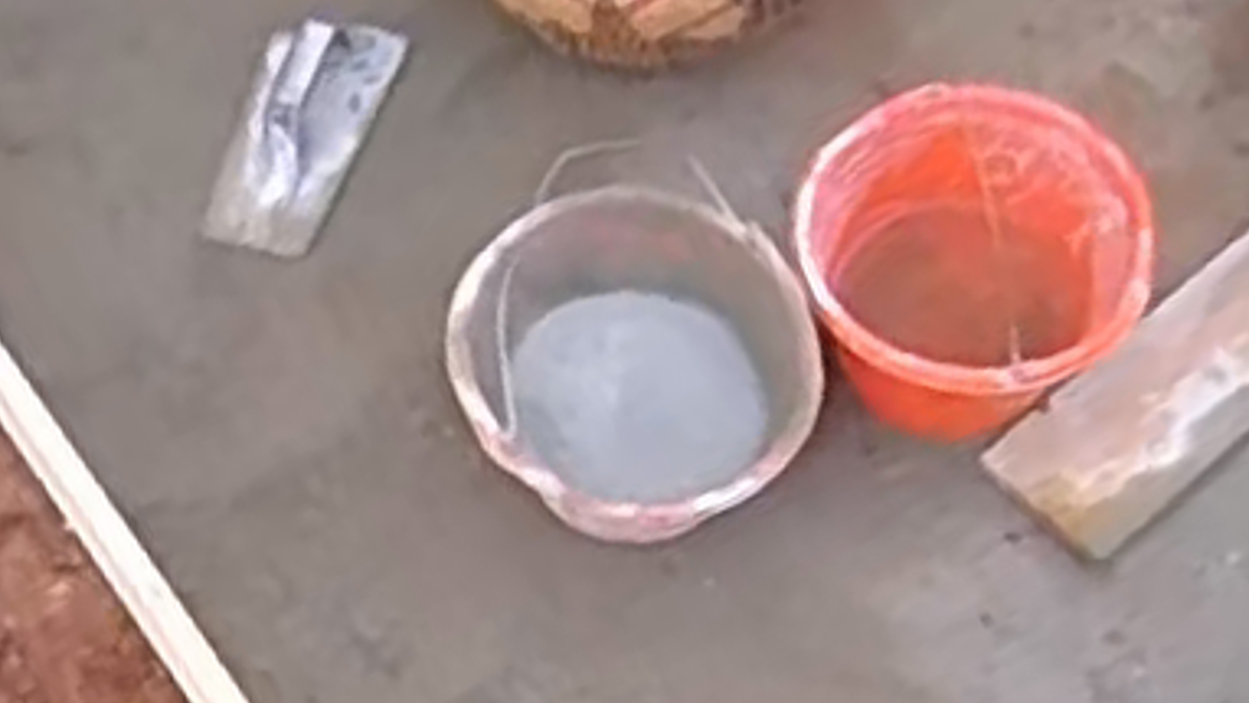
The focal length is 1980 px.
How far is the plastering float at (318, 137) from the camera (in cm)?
155.6
